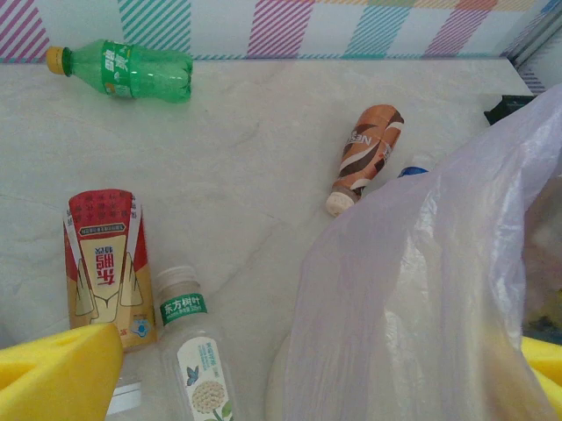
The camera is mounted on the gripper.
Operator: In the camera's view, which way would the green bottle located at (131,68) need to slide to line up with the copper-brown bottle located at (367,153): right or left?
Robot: right
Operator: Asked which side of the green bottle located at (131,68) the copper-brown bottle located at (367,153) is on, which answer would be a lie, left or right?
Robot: left
